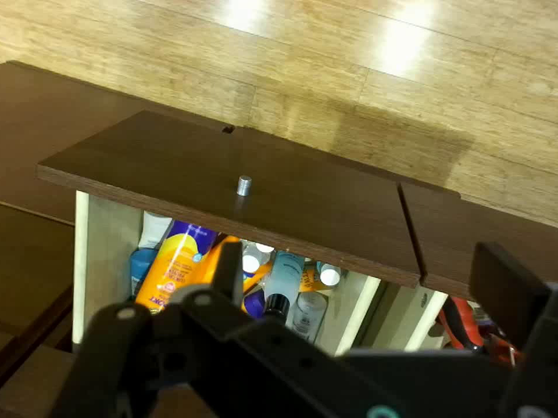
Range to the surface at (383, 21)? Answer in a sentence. The image puts the surface at (383, 21) at a depth of 110.8 cm.
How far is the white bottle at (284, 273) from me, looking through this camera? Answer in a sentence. In this image, the depth of the white bottle at (284, 273) is roughly 49.1 cm.
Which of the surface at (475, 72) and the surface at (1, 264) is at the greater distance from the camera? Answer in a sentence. In this photo, of the surface at (475, 72) and the surface at (1, 264), the more distant one is the surface at (475, 72).
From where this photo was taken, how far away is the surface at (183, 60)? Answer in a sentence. Along the camera's viewing axis, the surface at (183, 60) is 121.7 cm out.
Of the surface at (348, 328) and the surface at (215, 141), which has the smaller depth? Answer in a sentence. Between the surface at (348, 328) and the surface at (215, 141), the one closer to the camera is the surface at (348, 328).
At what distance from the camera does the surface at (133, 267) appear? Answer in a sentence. From the viewpoint of this photo, the surface at (133, 267) is 56.8 cm away.
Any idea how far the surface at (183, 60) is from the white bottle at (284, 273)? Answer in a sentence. The direct distance between the surface at (183, 60) and the white bottle at (284, 273) works out to 92.4 cm.
